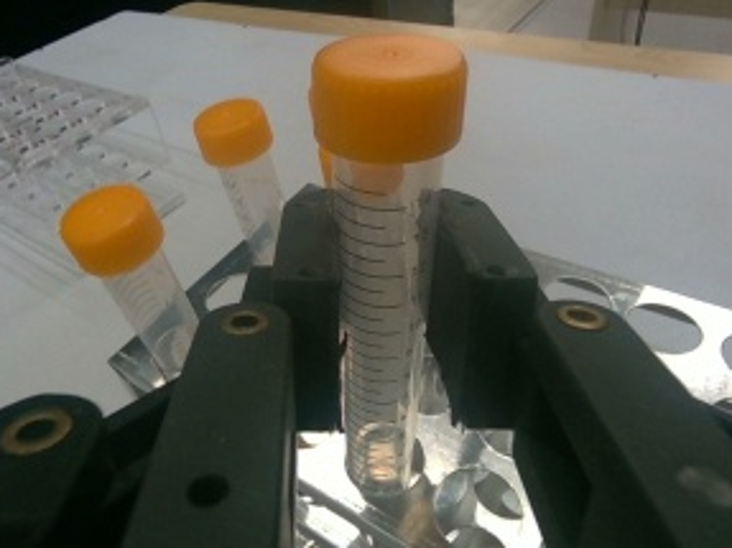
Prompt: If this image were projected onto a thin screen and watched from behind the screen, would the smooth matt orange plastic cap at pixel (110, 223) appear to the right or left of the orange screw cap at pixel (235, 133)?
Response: Right.

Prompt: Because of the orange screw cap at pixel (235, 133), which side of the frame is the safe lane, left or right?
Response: Right.

